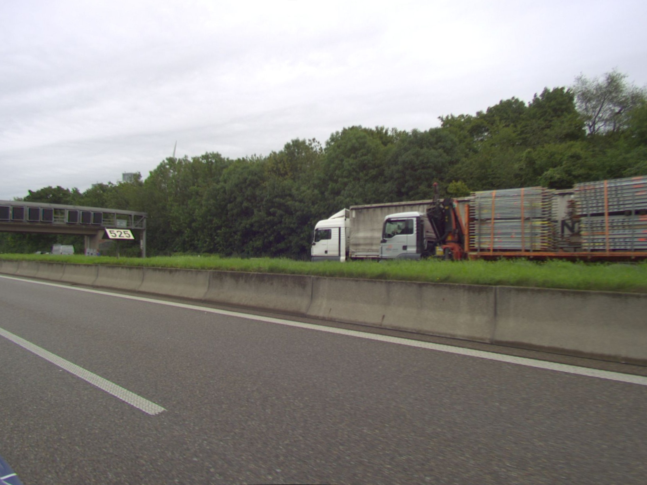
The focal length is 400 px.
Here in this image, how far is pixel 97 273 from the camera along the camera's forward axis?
14.7 meters

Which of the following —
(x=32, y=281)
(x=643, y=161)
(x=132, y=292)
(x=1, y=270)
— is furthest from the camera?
(x=643, y=161)

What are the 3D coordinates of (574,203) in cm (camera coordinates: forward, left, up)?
(1268, -749, 113)

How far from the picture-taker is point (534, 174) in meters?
35.1

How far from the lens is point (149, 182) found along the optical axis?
72385 millimetres

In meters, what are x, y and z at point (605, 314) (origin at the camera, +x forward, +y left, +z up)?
(5.33, -3.52, -0.88)

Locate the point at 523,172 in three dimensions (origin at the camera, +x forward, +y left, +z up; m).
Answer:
(35.01, -16.64, 5.71)

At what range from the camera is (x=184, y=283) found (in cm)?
1101

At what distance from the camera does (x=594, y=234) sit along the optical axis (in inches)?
487

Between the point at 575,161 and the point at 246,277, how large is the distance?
105 ft

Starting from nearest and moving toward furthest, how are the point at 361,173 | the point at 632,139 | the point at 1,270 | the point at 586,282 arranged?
the point at 586,282 → the point at 1,270 → the point at 632,139 → the point at 361,173

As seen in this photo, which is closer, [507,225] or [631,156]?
[507,225]

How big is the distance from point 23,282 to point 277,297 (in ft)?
52.6

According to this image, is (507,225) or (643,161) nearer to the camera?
(507,225)

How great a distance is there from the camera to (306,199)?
146 ft

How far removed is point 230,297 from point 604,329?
284 inches

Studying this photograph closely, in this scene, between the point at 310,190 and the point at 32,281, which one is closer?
the point at 32,281

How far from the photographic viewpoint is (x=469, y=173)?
3804cm

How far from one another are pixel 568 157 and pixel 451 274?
31.9m

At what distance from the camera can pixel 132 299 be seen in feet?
36.9

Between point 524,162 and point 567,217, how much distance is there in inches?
985

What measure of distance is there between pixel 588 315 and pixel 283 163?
4933 centimetres

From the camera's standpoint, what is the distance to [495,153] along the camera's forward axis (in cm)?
3639
